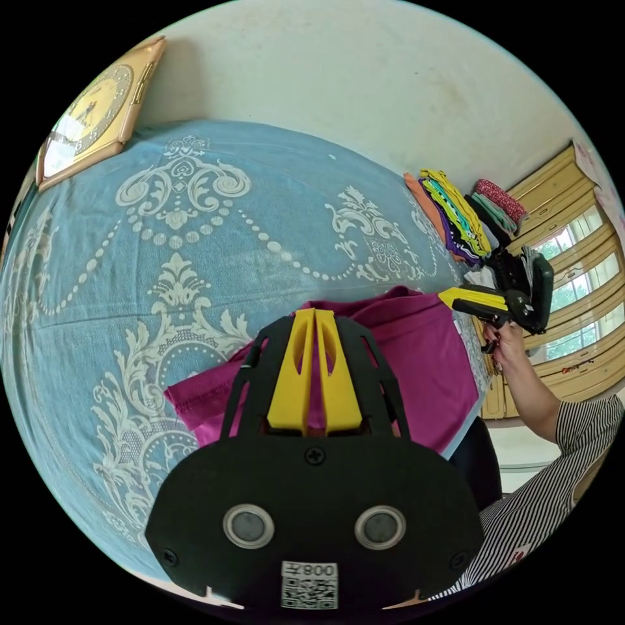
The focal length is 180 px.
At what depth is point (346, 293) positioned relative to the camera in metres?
0.347

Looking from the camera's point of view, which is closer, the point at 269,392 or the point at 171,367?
the point at 269,392

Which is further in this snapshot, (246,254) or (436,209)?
(436,209)

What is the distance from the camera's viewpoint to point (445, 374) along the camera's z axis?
39.8cm

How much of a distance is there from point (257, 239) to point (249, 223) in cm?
4.0

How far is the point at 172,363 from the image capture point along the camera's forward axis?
18.9cm

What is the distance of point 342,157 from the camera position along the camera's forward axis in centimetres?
54.0

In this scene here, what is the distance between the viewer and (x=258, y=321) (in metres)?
0.259

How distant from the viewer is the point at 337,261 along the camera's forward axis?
362 mm

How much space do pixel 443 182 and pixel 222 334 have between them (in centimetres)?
114.2

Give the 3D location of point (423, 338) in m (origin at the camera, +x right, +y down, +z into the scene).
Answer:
(0.261, 0.050, 0.389)

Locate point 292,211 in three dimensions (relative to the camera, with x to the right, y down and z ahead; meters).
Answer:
(-0.045, -0.225, 0.348)

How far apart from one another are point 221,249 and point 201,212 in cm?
9.5

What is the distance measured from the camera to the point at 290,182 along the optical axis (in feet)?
1.221

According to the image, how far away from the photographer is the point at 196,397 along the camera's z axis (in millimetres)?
161

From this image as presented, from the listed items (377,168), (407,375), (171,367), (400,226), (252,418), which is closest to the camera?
(252,418)

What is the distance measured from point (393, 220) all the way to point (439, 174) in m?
0.585

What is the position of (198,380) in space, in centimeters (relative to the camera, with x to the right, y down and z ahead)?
(-12.7, 6.9, 17.1)

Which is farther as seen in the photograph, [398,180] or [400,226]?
[398,180]

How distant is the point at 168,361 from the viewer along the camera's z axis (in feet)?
0.616

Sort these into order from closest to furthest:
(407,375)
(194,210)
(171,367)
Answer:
(171,367)
(194,210)
(407,375)

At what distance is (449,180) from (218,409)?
165.3 centimetres

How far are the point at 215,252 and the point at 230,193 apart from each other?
0.494 ft
